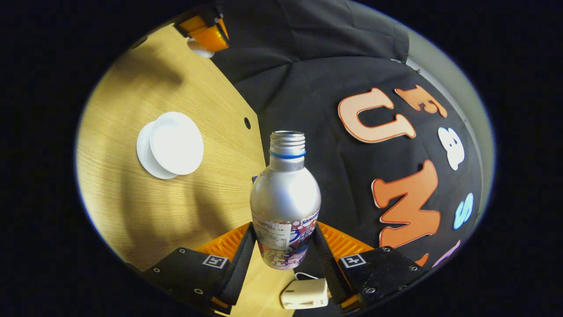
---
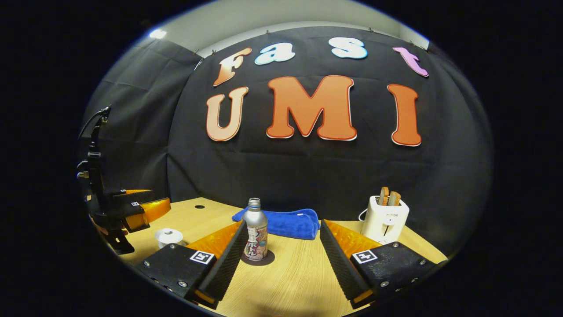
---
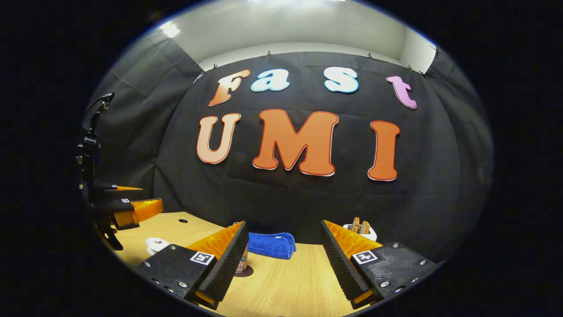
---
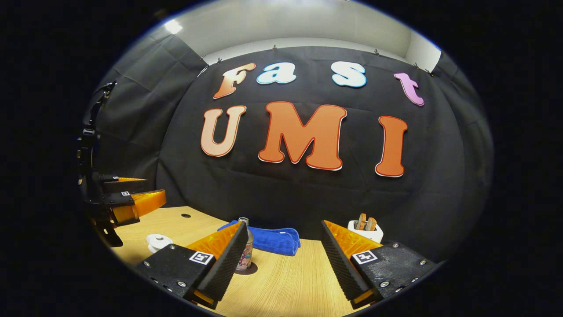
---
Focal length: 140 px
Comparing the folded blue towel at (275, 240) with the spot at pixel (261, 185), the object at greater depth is the spot at pixel (261, 185).
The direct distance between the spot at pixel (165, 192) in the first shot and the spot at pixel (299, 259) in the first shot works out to 8.1 in.
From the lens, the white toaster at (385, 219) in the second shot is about 9.8 in away.
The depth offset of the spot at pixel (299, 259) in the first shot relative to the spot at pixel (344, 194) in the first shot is -12.0 in.
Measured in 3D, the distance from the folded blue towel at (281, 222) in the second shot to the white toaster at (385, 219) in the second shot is 14.2 in.
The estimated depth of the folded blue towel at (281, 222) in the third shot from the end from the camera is 19.0 in.
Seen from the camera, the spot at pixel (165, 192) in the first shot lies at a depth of 5.8 in.
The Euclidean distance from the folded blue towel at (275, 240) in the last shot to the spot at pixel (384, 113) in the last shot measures 30.1 in.
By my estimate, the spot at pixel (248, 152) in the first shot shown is 18.2 in from the camera.
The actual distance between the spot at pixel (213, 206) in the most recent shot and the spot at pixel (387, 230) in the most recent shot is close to 32.9 in.
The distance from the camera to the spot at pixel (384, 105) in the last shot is 18.8 in.
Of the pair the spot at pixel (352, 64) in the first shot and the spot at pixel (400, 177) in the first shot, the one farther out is the spot at pixel (352, 64) in the first shot.
